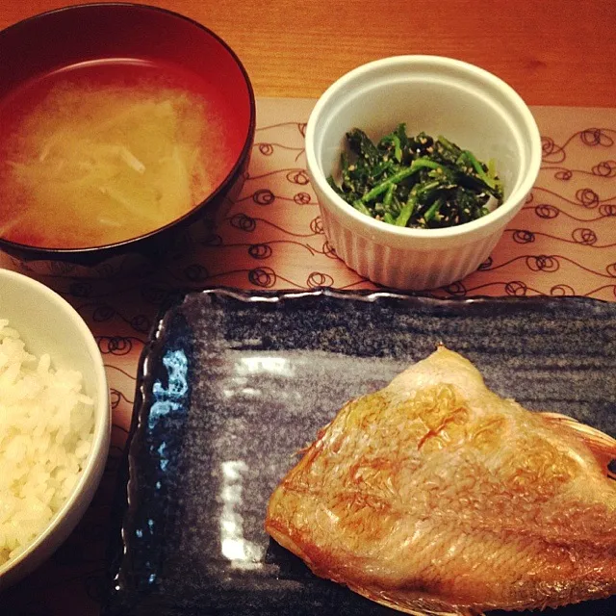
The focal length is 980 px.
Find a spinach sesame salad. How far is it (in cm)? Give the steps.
Location: (416, 181)
Edge pixels: (341, 167), (502, 194)
Span in the image = √((502 - 341)² + (194 - 167)²) = 163 px
Real span ≈ 6.2 cm
Distance = focal length · real span / span in the image = 980 · 6.2 / 163 = 37.3 cm
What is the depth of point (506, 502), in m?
0.305
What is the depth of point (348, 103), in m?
0.372
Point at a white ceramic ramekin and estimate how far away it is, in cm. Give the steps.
Location: (435, 115)
Edge pixels: (383, 283), (452, 60)
Span in the image = √((452 - 383)² + (283 - 60)²) = 233 px
Real span ≈ 8.8 cm
Distance = focal length · real span / span in the image = 980 · 8.8 / 233 = 37.0 cm
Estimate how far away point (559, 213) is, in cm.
39.4
